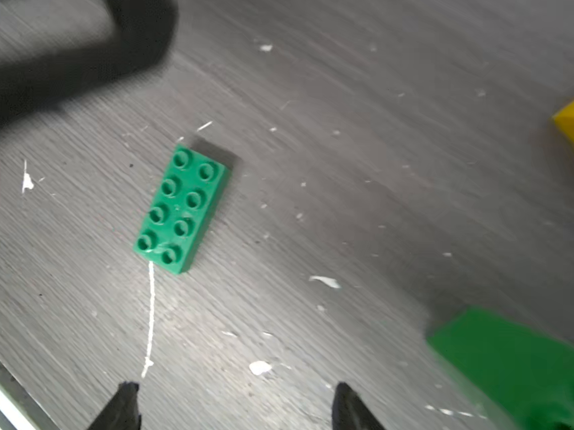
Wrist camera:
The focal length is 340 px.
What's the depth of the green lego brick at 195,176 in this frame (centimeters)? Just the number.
18.7
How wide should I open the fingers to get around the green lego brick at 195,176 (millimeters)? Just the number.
34
